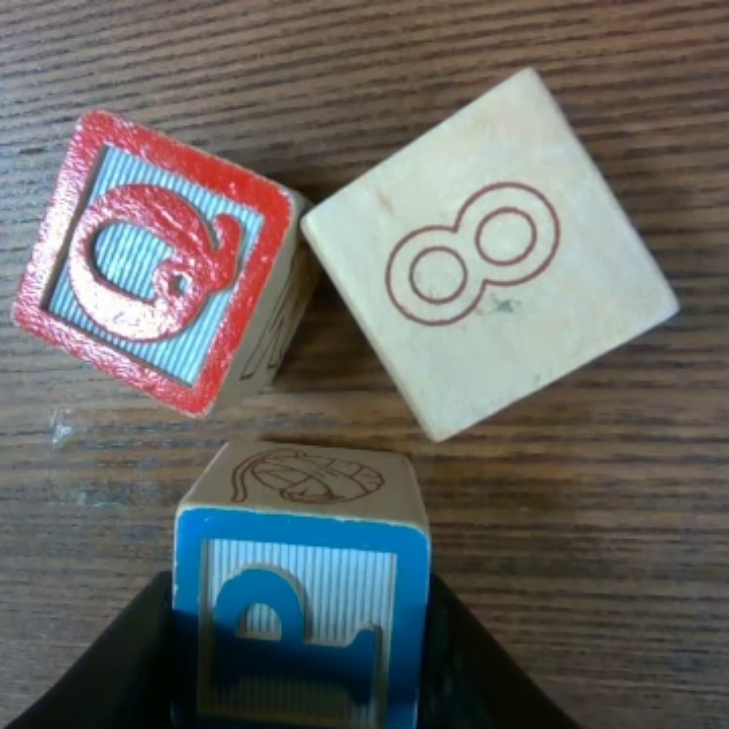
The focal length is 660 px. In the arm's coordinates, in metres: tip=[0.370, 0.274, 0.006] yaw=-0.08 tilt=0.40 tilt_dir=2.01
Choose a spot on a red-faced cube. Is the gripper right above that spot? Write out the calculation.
Red-faced cube: at (171, 272)
Where the gripper would land: (296, 604)
Error right in the image ≈ -0.013 m
Error up in the image ≈ 0.047 m
Image right, in the arm's axes = (cos(yaw), sin(yaw)) = (cos(-0.08), sin(-0.08)) = (0.997, -0.080)
Image up, in the arm's axes = (-sin(yaw), cos(yaw)) = (0.080, 0.997)
Move = error right × image right + error up × image up = -0.013 × (0.997, -0.080) + 0.047 × (0.080, 0.997) = (-0.009, 0.048) m
Target = tip + move = (0.370, 0.274) + (-0.009, 0.048) = (0.361, 0.322) m
Distance to move = √((-0.009)² + 0.048²) = 0.049 m
Lined up (within 0.02 m)? 0.049 ≥ 0.02, so no
